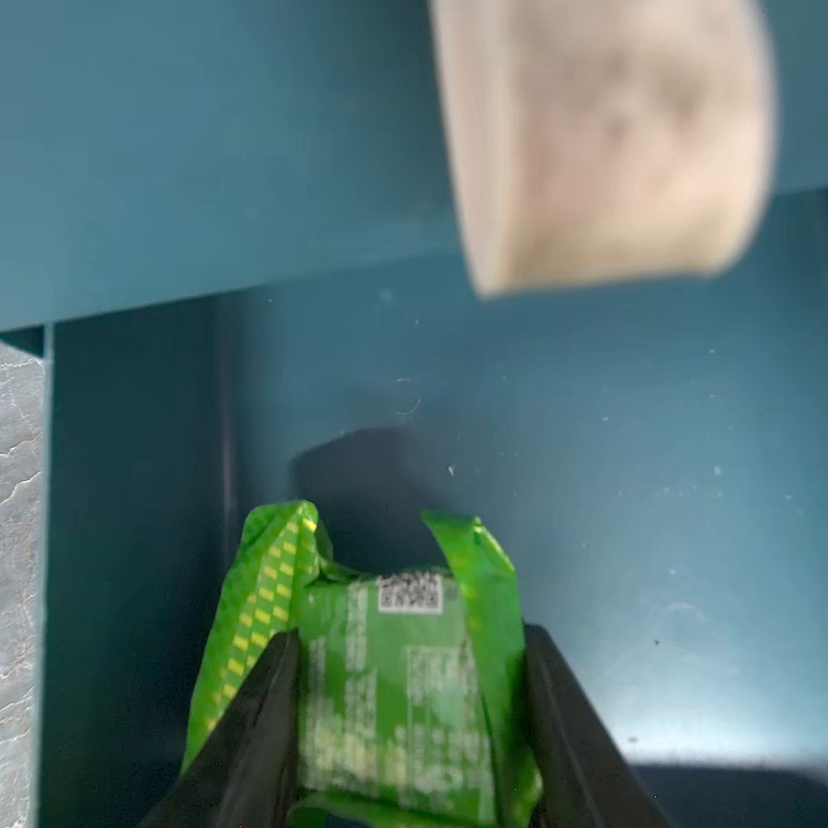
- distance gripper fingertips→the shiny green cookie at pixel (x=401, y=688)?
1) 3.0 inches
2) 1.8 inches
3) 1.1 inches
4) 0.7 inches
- 4) 0.7 inches
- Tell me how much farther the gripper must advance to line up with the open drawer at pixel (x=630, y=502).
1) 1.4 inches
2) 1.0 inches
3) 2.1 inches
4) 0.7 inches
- 1) 1.4 inches
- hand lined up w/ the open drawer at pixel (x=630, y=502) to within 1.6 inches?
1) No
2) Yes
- 1) No
